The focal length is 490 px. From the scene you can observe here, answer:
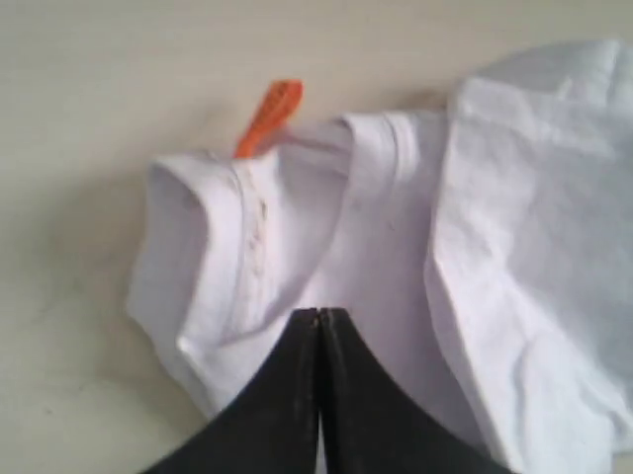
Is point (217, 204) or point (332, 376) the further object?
point (217, 204)

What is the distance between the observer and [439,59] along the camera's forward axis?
26.8 cm

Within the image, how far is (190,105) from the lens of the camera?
22.9 centimetres

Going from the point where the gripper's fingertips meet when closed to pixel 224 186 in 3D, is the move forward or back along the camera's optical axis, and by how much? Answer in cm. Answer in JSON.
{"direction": "forward", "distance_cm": 4.2}

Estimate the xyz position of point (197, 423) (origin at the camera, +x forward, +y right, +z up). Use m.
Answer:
(0.185, -0.044, -0.079)

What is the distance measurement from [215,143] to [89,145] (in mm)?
53

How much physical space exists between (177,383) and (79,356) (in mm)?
37

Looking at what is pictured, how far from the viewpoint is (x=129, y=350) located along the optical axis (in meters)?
0.188

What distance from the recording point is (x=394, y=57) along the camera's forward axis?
26.2 centimetres

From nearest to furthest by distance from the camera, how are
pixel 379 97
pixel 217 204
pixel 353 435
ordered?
pixel 353 435, pixel 217 204, pixel 379 97

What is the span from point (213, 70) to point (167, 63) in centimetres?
2.1

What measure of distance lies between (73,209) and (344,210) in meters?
0.112

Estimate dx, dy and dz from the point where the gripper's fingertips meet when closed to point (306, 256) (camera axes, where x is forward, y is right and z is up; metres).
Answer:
(0.077, -0.005, 0.015)

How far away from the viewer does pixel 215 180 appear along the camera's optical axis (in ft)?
0.531

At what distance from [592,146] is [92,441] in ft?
0.726

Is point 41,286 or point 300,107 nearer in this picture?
point 41,286

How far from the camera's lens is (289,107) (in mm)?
222

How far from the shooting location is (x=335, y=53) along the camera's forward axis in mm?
256

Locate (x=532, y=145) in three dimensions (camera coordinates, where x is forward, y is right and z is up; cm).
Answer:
(19.9, 8.8, 2.8)

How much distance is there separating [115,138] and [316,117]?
3.67 inches

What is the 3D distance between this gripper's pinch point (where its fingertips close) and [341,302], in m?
0.075

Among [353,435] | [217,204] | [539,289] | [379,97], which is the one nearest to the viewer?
[353,435]

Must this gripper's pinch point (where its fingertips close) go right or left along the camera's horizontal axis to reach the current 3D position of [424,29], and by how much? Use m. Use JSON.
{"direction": "right", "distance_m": 0.060}

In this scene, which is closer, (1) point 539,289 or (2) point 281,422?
(2) point 281,422

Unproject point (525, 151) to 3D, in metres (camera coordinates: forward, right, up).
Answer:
(0.200, 0.086, 0.026)

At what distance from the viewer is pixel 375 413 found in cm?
7.3

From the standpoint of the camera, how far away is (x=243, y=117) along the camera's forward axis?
232 mm
